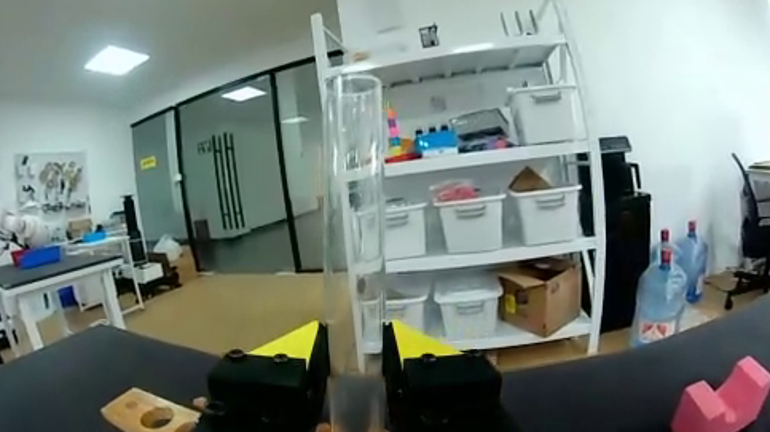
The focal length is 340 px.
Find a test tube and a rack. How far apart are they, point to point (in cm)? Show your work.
Test tube: pixel (353, 106), depth ≈ 10.0 cm
Rack: pixel (467, 61), depth ≈ 148.0 cm
Difference across the image ≈ 81.5 cm
Depth difference = 148.0 - 10.0 = 138.0 cm
Distance = √(difference across the image² + depth difference²) = √(81.5² + 138.0²) = 160.3 cm
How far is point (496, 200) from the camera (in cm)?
128.3
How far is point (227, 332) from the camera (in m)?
2.163
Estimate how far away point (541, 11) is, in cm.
136.5
